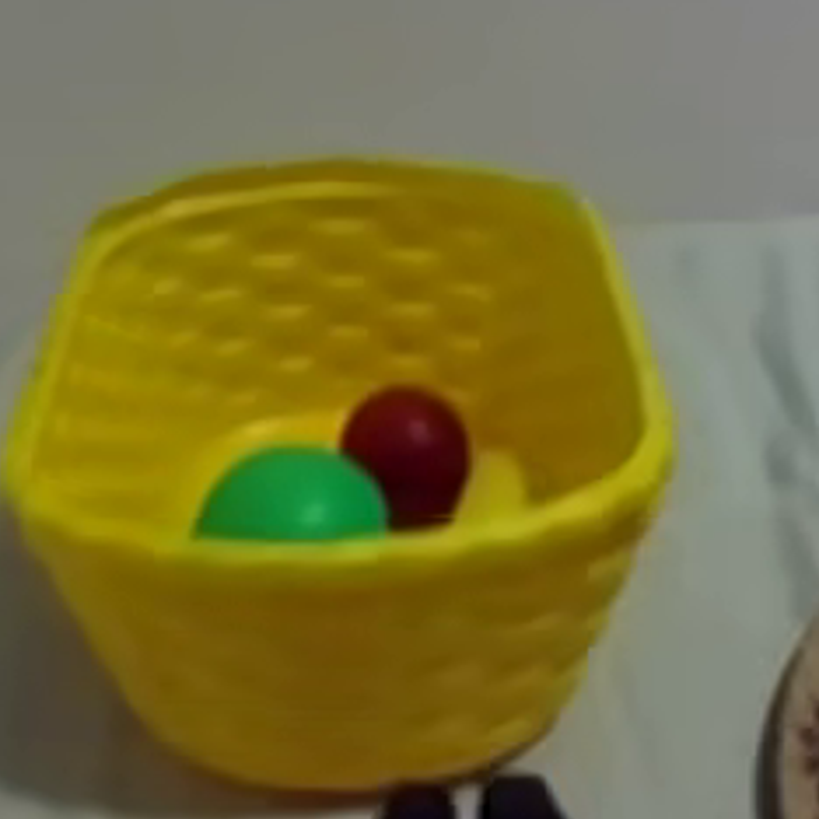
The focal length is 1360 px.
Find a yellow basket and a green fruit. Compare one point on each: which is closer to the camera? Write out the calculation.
Yellow basket: at (348, 666), depth: about 35.0 cm
Green fruit: at (292, 498), depth: about 42.4 cm
Compare the depths: 35.0 < 42.4
Closer to the camera: yellow basket
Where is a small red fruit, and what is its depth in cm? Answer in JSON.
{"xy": [404, 432], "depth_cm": 47.0}
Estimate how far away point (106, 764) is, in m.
0.415
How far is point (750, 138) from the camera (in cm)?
66.0
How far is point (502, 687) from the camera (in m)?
0.371
